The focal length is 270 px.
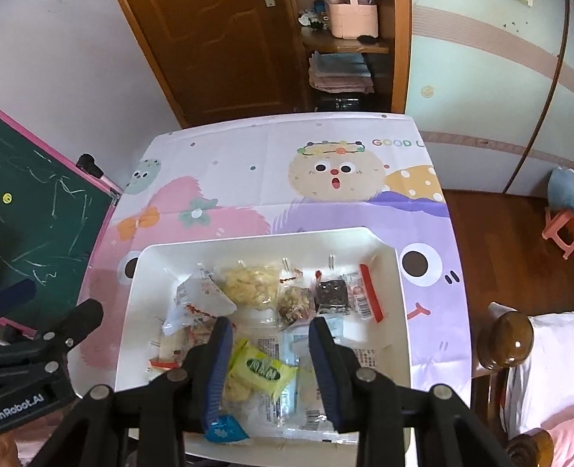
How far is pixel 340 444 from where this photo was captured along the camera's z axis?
0.200 metres

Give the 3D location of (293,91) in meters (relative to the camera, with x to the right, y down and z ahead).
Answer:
(0.053, -0.854, 1.427)

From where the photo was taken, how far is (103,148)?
990 mm

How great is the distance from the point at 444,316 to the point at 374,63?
1098 mm

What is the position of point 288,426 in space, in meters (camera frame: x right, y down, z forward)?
(0.005, 0.203, 0.226)

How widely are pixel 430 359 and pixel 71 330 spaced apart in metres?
0.359

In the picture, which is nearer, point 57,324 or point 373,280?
point 57,324

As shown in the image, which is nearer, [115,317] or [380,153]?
[115,317]

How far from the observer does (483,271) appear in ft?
3.189

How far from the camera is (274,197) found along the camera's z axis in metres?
0.443

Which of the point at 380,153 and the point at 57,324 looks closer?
the point at 57,324

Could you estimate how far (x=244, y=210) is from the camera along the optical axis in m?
0.439

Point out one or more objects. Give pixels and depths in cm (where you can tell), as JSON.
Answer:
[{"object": "white plastic tray", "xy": [394, 303], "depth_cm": 26.2}, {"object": "clear snack wrappers", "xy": [291, 390]}, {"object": "wooden bedpost knob", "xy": [506, 338]}, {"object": "wrapped snacks", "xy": [264, 330], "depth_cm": 29.8}]

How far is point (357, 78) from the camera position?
3.408ft

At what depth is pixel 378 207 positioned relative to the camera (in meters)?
0.402

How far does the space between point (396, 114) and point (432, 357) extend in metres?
0.512

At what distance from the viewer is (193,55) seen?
1222 millimetres

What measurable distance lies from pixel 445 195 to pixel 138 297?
1410mm
